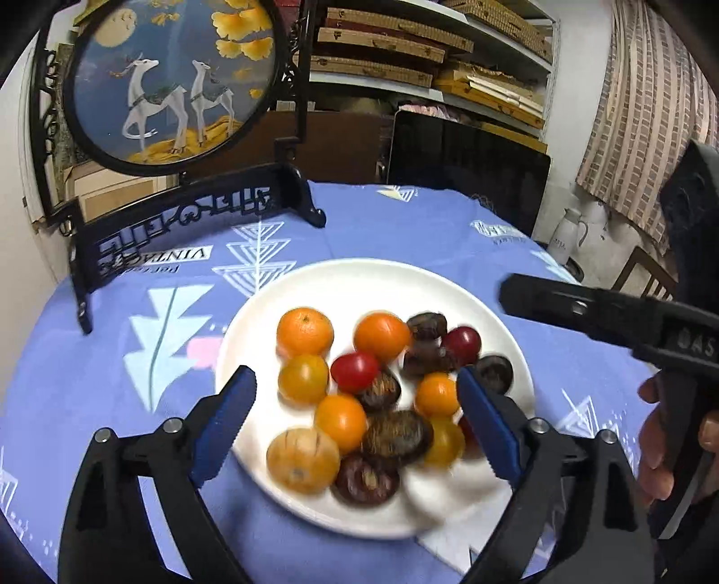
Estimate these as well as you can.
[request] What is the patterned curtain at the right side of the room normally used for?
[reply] A curtain is normally used to cover a window and block light or give privacy.
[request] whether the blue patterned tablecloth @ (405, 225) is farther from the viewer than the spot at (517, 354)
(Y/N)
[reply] Y
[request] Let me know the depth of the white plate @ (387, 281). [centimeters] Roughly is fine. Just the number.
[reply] 29
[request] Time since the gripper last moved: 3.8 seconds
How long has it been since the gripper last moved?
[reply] It has been 3.8 seconds since the gripper last moved.
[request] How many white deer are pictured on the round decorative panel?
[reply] There are two white deer on the panel.
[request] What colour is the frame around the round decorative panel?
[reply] The frame is black.
